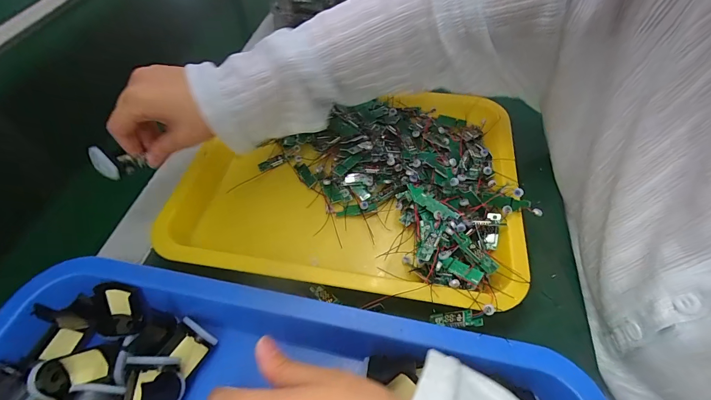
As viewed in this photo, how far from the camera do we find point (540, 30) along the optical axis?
0.833 ft

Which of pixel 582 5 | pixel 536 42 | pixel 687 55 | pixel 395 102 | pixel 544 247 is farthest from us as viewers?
pixel 395 102

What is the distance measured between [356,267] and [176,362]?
0.519 ft

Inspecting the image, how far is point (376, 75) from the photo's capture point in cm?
32.6

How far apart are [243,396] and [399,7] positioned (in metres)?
0.308

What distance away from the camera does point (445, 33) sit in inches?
11.77

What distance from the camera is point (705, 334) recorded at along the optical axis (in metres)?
0.181

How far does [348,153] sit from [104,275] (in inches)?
9.67

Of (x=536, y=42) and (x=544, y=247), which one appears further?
(x=544, y=247)

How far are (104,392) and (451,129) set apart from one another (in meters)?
0.400

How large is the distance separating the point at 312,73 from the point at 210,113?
0.298 ft

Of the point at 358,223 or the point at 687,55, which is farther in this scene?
the point at 358,223

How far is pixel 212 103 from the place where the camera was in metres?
0.270

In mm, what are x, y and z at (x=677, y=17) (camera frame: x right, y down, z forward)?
(179, -102, 188)

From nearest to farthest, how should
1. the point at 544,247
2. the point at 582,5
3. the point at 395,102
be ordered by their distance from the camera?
the point at 582,5 < the point at 544,247 < the point at 395,102

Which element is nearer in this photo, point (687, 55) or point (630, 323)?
point (687, 55)

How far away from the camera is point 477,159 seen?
1.167ft

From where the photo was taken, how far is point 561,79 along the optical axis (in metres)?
0.275

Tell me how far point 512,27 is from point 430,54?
8.0cm

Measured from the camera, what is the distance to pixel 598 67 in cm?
24.9

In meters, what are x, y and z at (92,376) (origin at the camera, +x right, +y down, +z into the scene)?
(-0.197, 0.132, 0.252)

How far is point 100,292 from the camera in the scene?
0.266 metres

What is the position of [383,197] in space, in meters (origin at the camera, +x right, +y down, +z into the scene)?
(0.029, -0.003, 0.348)
